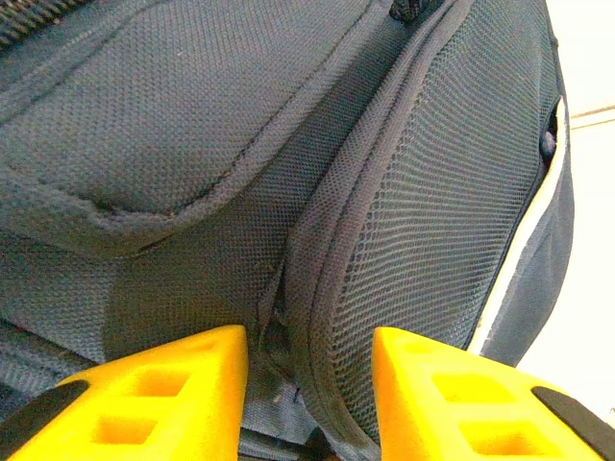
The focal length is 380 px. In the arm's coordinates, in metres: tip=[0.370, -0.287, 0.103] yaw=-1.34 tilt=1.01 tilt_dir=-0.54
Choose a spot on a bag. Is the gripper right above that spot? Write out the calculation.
Bag: at (312, 173)
Going straight down, the gripper lands at: (309, 345)
Error right in the image ≈ -0.005 m
Error up in the image ≈ 0.042 m
Image right, in the arm's axes = (cos(yaw), sin(yaw)) = (cos(-1.34), sin(-1.34)) = (0.229, -0.973)
Image up, in the arm's axes = (-sin(yaw), cos(yaw)) = (0.973, 0.229)
Move = error right * image right + error up * image up = -0.005 * (0.229, -0.973) + 0.042 * (0.973, 0.229) = (0.040, 0.014) m
Goal = tip + move = (0.370, -0.287) + (0.040, 0.014) = (0.410, -0.273) m
Distance to move = sqrt(0.040^2 + 0.014^2) = 0.042 m
Lined up (within 0.02 m)? 0.042 >= 0.02, so no
